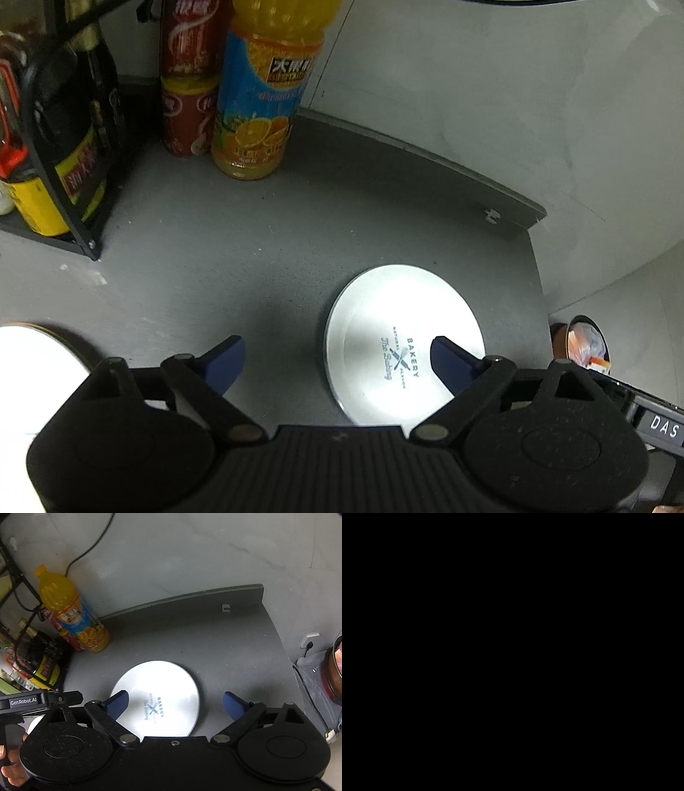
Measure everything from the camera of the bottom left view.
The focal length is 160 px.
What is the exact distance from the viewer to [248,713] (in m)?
0.076

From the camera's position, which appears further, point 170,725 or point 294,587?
point 294,587

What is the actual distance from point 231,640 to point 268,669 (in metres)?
0.099

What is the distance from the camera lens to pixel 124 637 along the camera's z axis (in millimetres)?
407

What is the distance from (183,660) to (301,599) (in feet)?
1.320

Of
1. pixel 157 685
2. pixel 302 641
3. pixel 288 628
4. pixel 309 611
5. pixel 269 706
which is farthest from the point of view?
pixel 302 641

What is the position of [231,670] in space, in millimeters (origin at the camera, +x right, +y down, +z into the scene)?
(104, 31, 286)

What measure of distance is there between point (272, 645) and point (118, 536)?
381 millimetres

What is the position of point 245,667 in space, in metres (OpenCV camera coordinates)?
(0.131, 0.025, 0.282)

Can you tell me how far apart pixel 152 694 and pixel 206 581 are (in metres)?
0.272

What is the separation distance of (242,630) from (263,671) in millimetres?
106

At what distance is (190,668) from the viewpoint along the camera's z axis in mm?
311

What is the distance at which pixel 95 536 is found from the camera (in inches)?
8.85

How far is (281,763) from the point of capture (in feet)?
0.117

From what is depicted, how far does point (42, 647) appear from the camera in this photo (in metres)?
0.340

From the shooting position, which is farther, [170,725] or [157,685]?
[157,685]

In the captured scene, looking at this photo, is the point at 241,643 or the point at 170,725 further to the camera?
the point at 241,643

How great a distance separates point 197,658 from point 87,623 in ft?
0.872

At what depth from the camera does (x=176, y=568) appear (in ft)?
1.010

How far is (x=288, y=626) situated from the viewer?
17.63 inches

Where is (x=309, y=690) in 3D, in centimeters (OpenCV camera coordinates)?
(46.2, 12.4, 39.8)

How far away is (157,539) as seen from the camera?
24.8cm

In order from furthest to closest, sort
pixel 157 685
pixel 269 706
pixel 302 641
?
pixel 302 641, pixel 157 685, pixel 269 706
